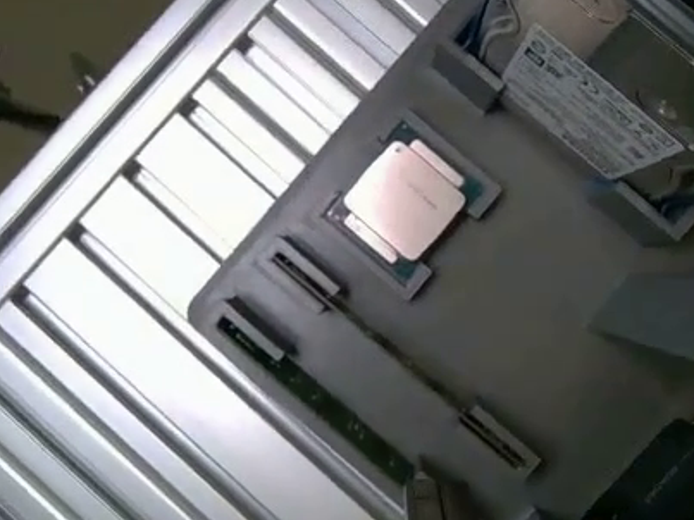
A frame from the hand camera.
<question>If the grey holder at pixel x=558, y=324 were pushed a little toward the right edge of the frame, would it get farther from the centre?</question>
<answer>yes</answer>
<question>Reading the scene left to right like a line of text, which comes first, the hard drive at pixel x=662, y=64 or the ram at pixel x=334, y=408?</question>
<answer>the ram</answer>
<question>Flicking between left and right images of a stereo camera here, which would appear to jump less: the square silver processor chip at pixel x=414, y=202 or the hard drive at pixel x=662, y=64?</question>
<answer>the square silver processor chip</answer>
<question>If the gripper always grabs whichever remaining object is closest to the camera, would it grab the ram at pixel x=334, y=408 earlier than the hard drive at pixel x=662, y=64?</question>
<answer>no</answer>
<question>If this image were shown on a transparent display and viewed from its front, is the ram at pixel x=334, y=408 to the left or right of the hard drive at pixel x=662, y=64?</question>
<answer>left</answer>
